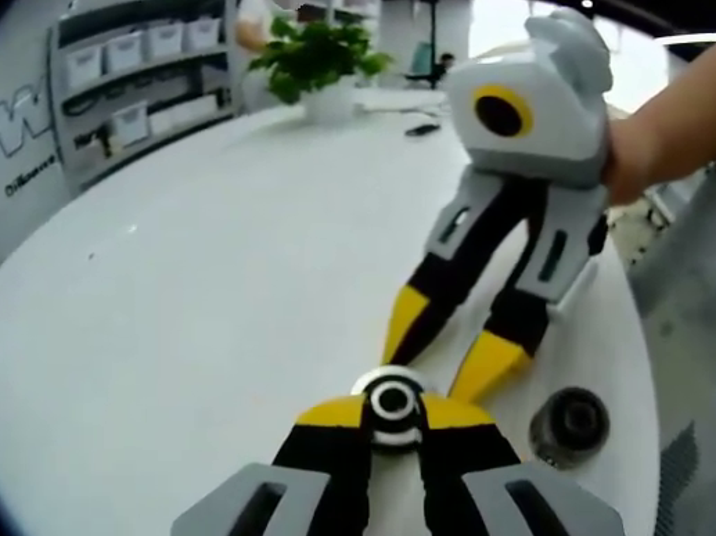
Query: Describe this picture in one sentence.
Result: Two grippers with yellow and black fingers meet over a white table, one of them held by a person's hand, with a potted plant and shelves in the background.
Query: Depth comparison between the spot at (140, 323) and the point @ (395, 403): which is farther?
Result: spot at (140, 323)
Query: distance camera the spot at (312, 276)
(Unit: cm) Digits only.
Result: 22.3
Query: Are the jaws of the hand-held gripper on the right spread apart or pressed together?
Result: Spread apart
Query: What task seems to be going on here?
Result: Two grippers seem to be handling a small round part together.
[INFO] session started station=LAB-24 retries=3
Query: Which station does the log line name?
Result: The log line names station LAB-24.
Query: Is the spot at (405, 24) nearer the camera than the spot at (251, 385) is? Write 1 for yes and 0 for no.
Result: 0
